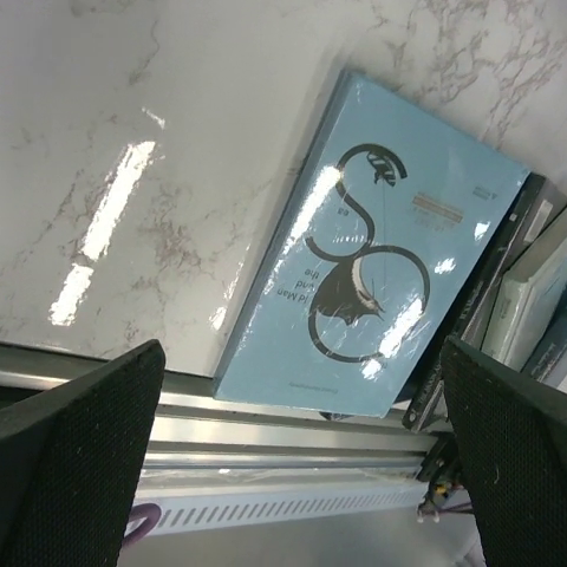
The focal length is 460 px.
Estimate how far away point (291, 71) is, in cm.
23.7
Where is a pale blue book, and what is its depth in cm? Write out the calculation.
Pixel: (375, 266)
Edges: (277, 405), (439, 120)
Size in pixels = sqrt((439 - 277)^2 + (405 - 120)^2) = 328 px
True size: about 21.3 cm
Depth = focal length * true size / size in pixels = 460 * 21.3 / 328 = 29.9 cm
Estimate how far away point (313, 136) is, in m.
0.262
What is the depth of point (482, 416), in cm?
11.0
